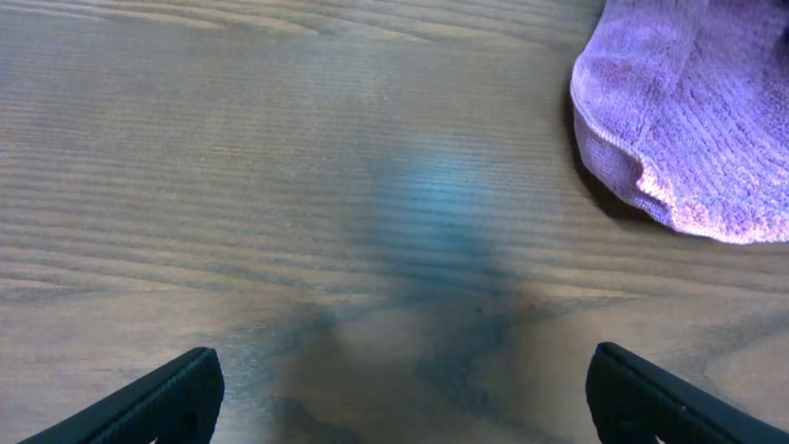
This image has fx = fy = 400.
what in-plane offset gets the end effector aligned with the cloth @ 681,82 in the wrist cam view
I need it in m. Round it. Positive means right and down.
(+0.19, -0.04)
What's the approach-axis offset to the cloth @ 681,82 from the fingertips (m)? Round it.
0.21
